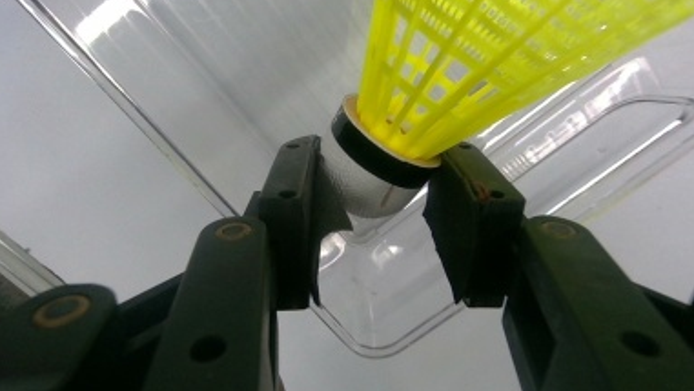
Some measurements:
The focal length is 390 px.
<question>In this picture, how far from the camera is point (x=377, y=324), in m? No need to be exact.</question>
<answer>0.20</answer>
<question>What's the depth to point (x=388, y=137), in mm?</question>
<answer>91</answer>
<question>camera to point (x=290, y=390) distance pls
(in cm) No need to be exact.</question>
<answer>21</answer>
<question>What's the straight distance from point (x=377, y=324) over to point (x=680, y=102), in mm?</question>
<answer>177</answer>
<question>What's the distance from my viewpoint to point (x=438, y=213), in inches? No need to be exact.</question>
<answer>4</answer>
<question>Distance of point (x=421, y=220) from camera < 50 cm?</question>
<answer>yes</answer>
